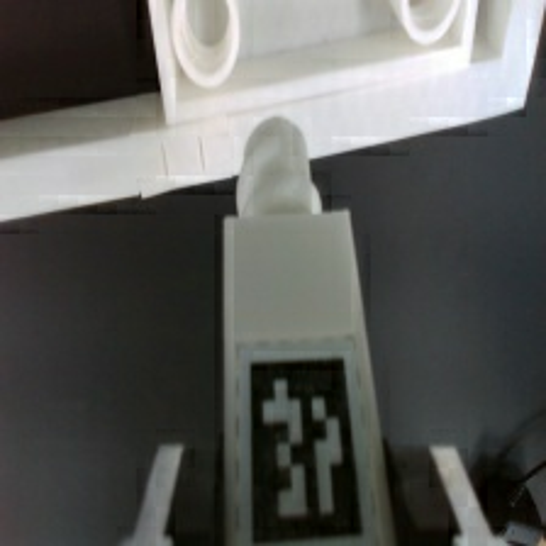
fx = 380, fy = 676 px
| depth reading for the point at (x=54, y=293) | 0.26 m |
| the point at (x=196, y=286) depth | 0.28 m |
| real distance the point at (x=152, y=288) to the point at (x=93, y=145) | 0.08 m |
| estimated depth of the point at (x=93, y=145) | 0.20 m |
